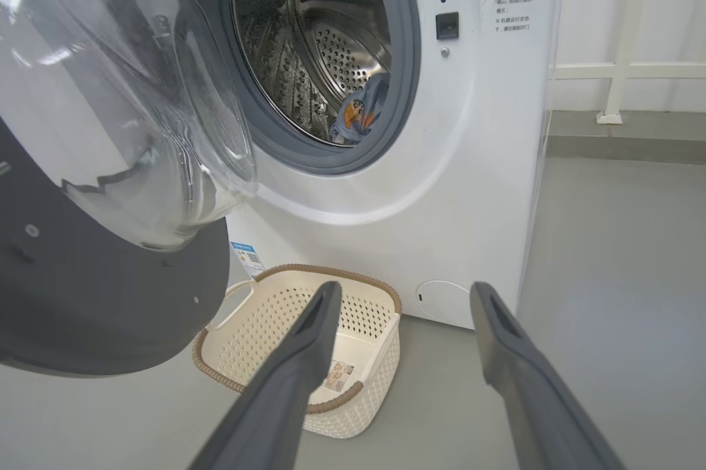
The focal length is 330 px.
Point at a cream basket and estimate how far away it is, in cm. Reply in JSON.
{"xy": [234, 344], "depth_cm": 51.4}
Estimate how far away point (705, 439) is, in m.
0.38
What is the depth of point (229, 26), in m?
0.44
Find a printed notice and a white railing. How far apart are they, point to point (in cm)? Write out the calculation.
Printed notice: pixel (515, 17), depth ≈ 26.0 cm
White railing: pixel (621, 70), depth ≈ 85.9 cm
Offset across the image ≈ 58.5 cm
Depth offset = 85.9 - 26.0 = 59.9 cm
Distance = √(offset across the image² + depth offset²) = √(58.5² + 59.9²) = 83.7 cm
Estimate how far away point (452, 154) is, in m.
0.36
